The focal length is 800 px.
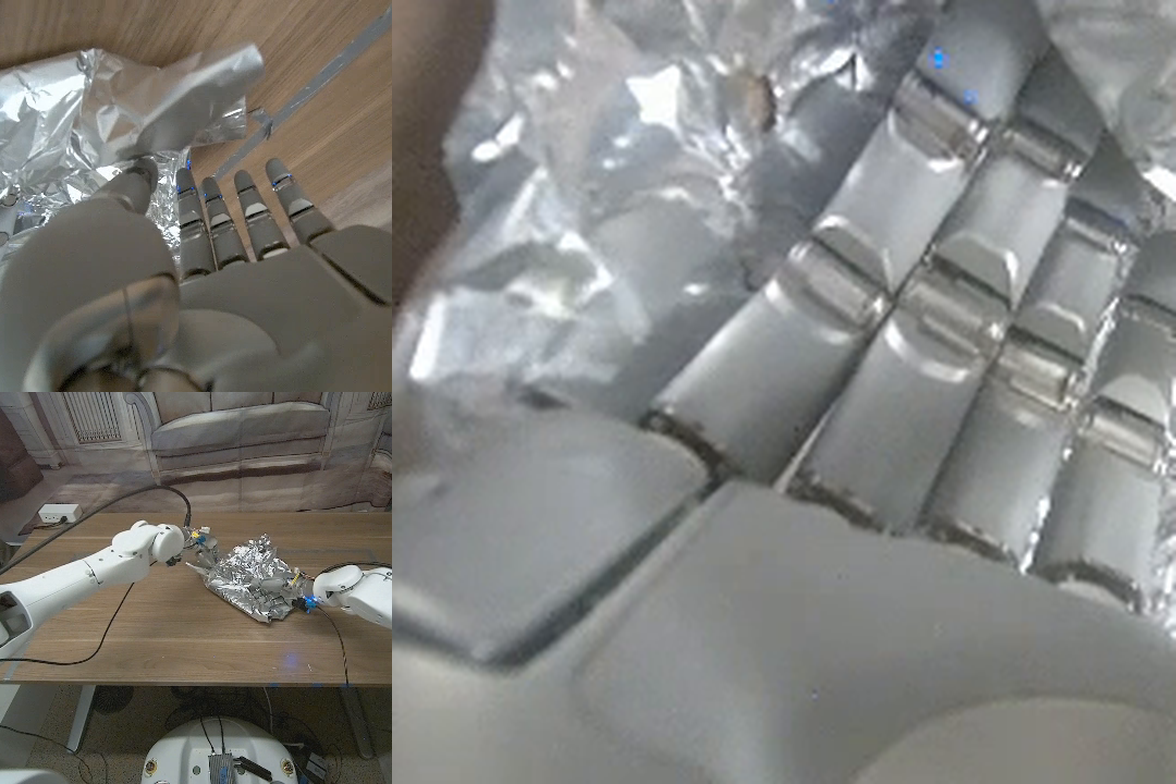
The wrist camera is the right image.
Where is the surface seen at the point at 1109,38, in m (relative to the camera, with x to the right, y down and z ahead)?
(0.039, -0.039, 0.088)

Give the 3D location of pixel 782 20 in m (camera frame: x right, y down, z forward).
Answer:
(0.000, -0.040, 0.094)

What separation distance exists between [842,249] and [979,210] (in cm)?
1.9

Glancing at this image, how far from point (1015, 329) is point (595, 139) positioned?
2.02 inches

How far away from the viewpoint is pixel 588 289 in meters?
0.10

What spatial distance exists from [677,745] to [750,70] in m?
0.07

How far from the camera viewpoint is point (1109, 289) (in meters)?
0.10

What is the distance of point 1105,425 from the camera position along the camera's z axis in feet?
0.32

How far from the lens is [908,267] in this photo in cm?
9.6

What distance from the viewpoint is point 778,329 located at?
0.09 meters

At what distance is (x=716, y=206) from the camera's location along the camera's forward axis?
99mm

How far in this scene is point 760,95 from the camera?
96 mm

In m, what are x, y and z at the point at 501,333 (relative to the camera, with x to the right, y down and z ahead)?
(-0.028, -0.006, 0.096)

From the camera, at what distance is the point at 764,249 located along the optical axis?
0.10 metres

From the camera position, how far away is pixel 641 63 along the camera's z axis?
0.300 ft

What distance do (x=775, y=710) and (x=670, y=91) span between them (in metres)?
0.06

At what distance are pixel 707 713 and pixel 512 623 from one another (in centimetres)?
1.5
